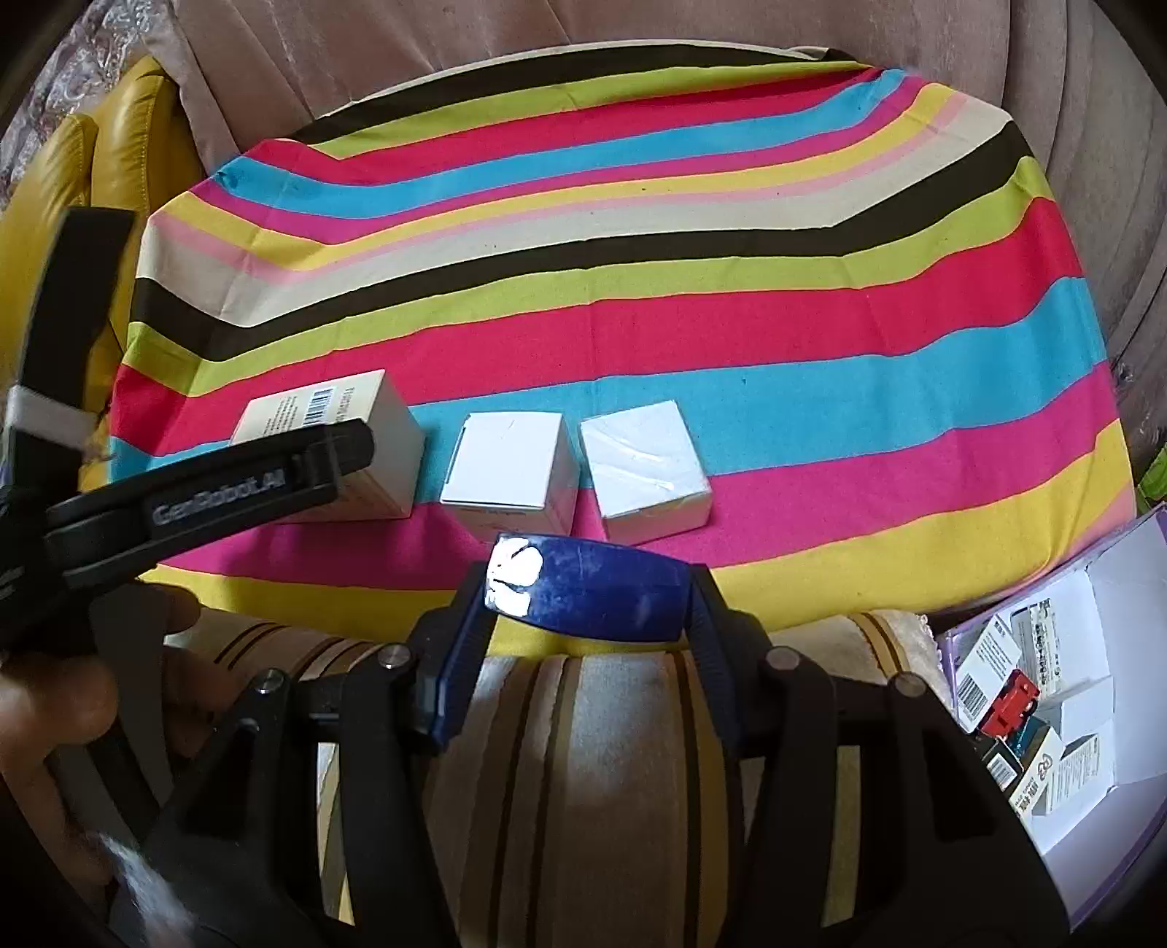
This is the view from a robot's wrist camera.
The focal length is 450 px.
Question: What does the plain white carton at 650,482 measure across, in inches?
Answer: 1.5

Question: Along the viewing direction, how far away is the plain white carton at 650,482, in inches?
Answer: 6.1

